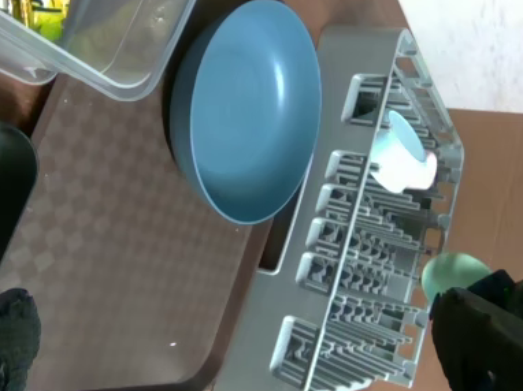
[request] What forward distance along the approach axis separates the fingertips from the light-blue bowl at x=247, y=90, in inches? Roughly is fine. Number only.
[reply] 14
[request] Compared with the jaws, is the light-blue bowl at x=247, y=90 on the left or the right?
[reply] right
